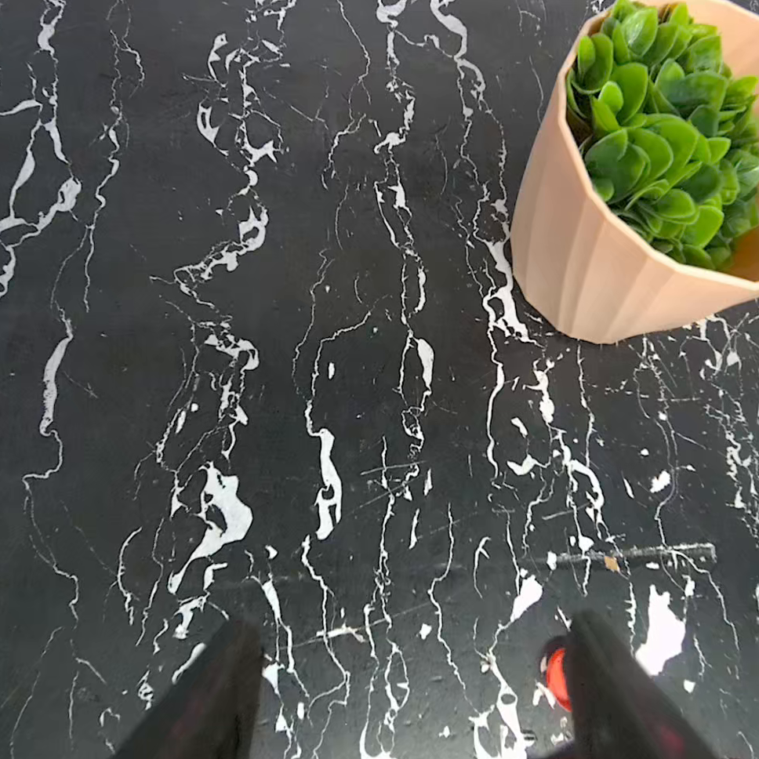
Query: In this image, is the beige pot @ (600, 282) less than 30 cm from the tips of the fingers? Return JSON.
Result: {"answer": true}
